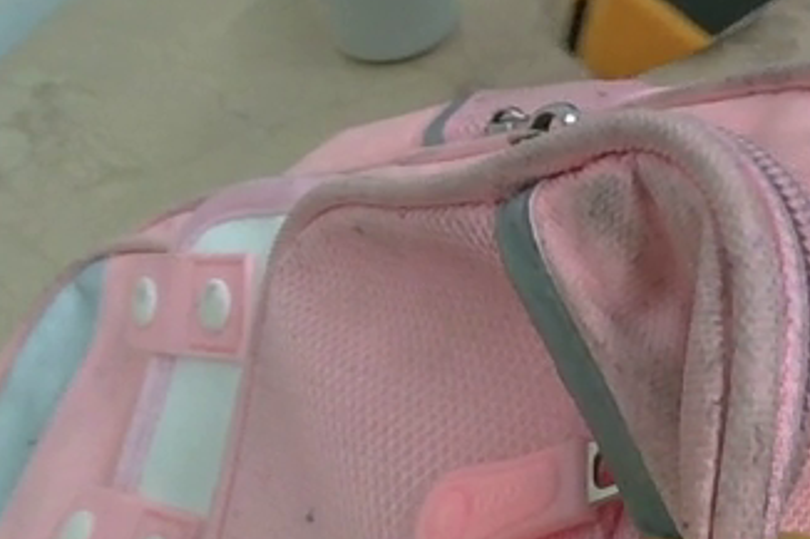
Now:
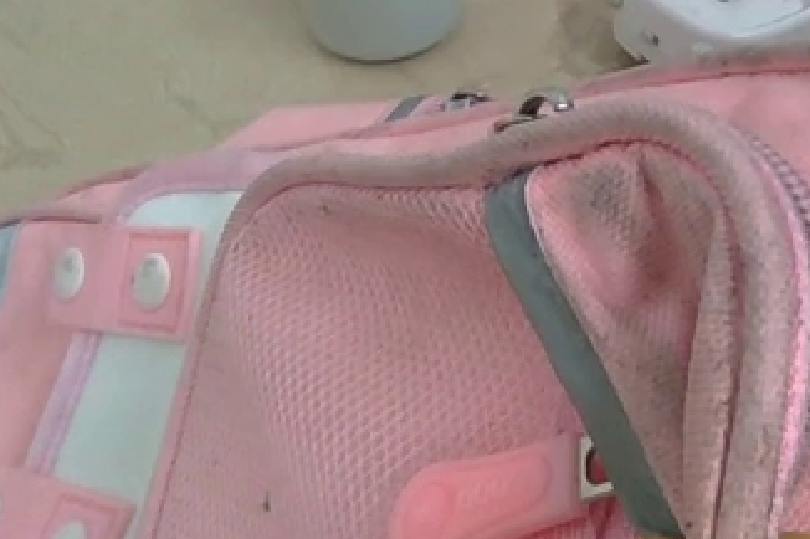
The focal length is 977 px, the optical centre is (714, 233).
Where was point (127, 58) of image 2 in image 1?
[183, 89]
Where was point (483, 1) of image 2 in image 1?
[474, 5]
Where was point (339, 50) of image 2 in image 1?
[361, 57]
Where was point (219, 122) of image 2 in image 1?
[272, 125]
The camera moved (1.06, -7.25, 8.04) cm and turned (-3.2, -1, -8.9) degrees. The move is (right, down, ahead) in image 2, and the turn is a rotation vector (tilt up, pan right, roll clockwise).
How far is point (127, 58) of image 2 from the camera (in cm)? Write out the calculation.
Same point in image 1: (183, 89)
Lens distortion: small
Without the rotation = (183, 89) rotated by (3.2, 1, 8.9) degrees = (231, -45)
Shift in x = 231 − 127 = 104 px
Pixels from centre = 231 − 714 = -483 px
Depth = (focal length × move right − pixels from centre × move ahead) ÷ shift = (977 × 1.06 − (-483) × 8.04) ÷ 104 = (1035.62 − (-3883.32)) ÷ 104 = 4918.94 ÷ 104 = 47.3 cm
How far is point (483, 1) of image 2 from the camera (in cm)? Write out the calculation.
Same point in image 1: (474, 5)
Lens distortion: small
Without the rotation = (474, 5) rotated by (3.2, 1, 8.9) degrees = (531, -86)
Shift in y = -86 − 1 = -87 px
Pixels from centre = -86 − 233 = -319 px
Depth = (focal length × move down − pixels from centre × move ahead) ÷ shift = (977 × (-7.25) − (-319) × 8.04) ÷ (-87) = (-7083.25 − (-2564.76)) ÷ (-87) = -4518.49 ÷ (-87) = 51.9 cm
